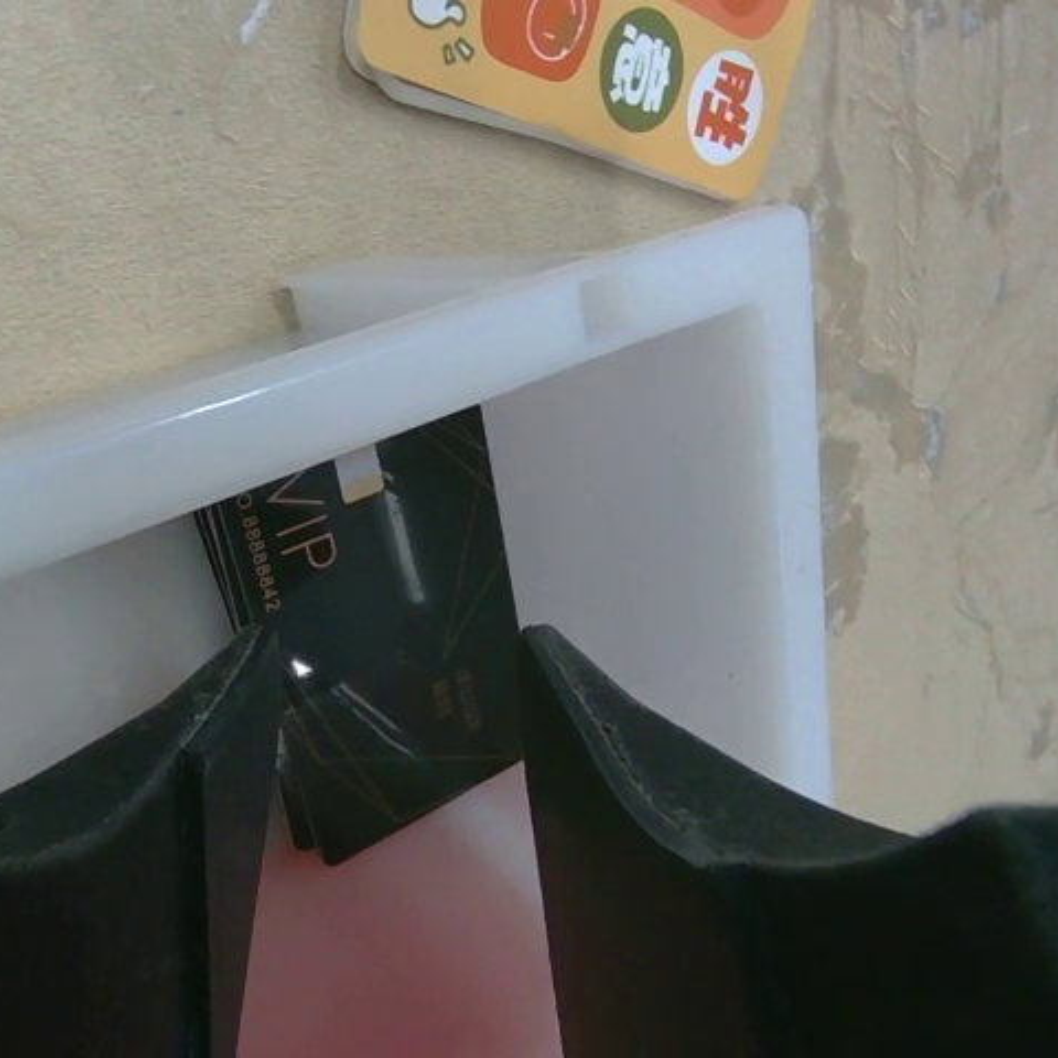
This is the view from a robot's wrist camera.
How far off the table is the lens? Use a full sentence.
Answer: The camera is 6.4 inches above the table.
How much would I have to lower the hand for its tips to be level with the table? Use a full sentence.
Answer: The tool tip's height over the table is 1.6 inches.
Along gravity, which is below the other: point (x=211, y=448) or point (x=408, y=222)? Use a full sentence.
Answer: The one that's lower is point (x=408, y=222).
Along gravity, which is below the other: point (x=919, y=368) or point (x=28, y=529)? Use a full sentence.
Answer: The one that's lower is point (x=919, y=368).
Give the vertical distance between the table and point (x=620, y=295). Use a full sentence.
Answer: Point (x=620, y=295) is 3.1 inches above the table.
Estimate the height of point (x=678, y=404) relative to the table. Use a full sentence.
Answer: Relative to the table, the height of point (x=678, y=404) is 2.6 inches.
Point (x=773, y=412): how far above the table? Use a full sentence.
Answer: Relative to the table, the height of point (x=773, y=412) is 3.1 inches.
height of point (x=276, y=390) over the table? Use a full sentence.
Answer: Point (x=276, y=390) is 3.1 inches above the table.
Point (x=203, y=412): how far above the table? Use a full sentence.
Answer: Relative to the table, the height of point (x=203, y=412) is 3.1 inches.
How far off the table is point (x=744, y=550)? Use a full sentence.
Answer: Measured up from the table, point (x=744, y=550) is at 2.9 inches.
